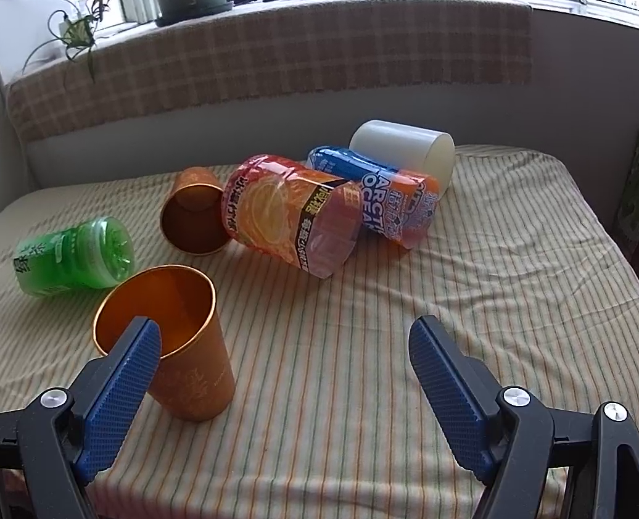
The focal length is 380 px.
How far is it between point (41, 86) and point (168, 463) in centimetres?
65.6

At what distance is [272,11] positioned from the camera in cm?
44.0

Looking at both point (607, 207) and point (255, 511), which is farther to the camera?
point (607, 207)

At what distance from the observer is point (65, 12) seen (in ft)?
1.905

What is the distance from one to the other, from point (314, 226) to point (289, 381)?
0.108 m

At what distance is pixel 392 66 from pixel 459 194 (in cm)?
23.6

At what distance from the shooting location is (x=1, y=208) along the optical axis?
0.531 m

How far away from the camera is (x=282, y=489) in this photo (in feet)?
0.600

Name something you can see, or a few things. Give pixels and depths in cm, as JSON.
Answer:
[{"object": "blue bottle", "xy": [372, 184], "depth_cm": 31.2}, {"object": "orange metal cup", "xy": [182, 352], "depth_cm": 17.4}, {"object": "orange drink bottle", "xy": [292, 213], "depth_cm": 27.1}, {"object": "green tea bottle", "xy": [76, 255], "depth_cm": 28.1}, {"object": "white cup", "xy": [407, 151], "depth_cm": 33.7}, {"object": "table", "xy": [354, 353], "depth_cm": 25.7}]

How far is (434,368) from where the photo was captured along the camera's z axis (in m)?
0.097

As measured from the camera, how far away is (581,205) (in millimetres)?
346

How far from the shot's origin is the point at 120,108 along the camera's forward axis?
52.6 centimetres

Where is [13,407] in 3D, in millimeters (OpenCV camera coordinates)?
(-240, 130, 216)

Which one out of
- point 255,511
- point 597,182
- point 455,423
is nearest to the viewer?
point 455,423

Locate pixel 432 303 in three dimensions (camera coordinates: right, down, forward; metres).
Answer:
(0.086, 0.034, 0.280)

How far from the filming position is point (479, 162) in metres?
0.416

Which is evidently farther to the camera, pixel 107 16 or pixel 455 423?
pixel 107 16

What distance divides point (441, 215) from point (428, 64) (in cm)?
26.4
